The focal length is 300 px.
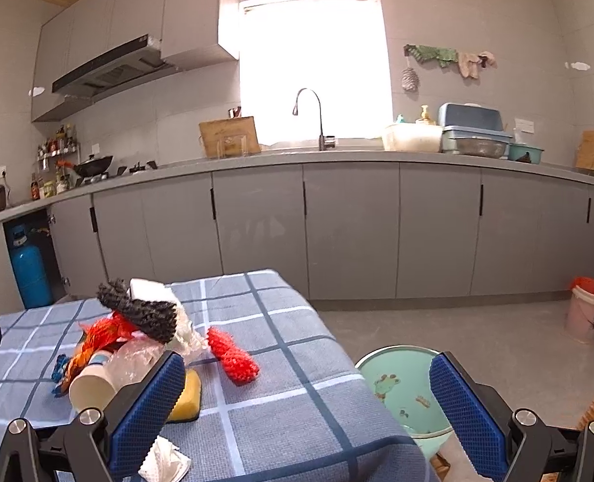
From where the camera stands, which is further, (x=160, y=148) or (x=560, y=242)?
(x=160, y=148)

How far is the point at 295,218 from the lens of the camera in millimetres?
1365

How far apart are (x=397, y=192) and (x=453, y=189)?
0.27 m

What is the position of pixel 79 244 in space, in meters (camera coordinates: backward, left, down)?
(-1.558, 1.386, -0.013)

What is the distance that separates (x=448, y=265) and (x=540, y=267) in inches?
23.63

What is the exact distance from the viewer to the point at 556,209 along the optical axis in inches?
45.44

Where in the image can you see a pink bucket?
[590, 308]

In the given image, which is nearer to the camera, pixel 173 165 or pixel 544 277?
pixel 544 277

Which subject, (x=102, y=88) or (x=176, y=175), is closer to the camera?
(x=176, y=175)

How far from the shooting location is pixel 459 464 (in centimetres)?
55.5

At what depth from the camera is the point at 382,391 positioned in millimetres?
559

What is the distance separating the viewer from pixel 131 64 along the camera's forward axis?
1518mm

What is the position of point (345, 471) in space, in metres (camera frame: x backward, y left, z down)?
(-0.220, -0.044, 0.214)

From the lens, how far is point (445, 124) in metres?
1.46

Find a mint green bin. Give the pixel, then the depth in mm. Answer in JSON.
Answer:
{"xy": [404, 391], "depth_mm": 556}

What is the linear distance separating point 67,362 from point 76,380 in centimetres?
9.6

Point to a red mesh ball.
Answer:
(235,362)

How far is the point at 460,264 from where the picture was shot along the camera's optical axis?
1317 millimetres

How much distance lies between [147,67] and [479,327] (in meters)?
2.54

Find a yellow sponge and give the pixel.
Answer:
[186, 401]

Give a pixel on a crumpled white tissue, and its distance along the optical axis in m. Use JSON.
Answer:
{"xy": [164, 460], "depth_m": 0.197}

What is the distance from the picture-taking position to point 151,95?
72.05 inches

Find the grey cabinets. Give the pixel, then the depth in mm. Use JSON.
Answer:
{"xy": [355, 228], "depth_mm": 1341}
